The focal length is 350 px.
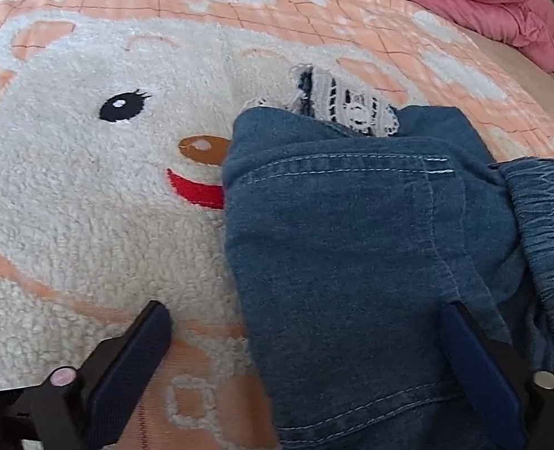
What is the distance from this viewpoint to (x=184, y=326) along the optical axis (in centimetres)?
11.7

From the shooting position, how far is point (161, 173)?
154mm

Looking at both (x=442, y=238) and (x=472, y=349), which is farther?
(x=442, y=238)

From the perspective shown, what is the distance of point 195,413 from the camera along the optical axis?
100 mm

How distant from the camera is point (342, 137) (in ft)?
0.44

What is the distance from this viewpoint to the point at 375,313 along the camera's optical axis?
10.2 cm

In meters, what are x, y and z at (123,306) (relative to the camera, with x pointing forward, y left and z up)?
(0.114, 0.056, -0.029)

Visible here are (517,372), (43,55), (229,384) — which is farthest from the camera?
(43,55)

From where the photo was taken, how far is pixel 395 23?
396 millimetres

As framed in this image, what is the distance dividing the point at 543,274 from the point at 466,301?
0.04 m

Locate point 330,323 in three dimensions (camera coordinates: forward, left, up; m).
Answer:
(0.101, -0.016, -0.030)

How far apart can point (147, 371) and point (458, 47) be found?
1.828 ft

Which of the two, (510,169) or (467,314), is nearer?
(467,314)

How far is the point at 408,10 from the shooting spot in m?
0.45

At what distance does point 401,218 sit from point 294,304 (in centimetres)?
4.7

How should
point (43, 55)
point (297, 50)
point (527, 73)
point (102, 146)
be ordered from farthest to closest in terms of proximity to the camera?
point (527, 73), point (297, 50), point (43, 55), point (102, 146)

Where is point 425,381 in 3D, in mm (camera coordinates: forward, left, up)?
(90, -44, -48)

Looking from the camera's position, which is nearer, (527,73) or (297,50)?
(297,50)

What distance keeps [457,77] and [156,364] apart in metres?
0.41

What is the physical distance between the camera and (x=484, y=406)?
6.8cm

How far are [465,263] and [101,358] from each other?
0.385 ft

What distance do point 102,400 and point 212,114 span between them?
0.529ft

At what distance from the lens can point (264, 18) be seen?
284mm
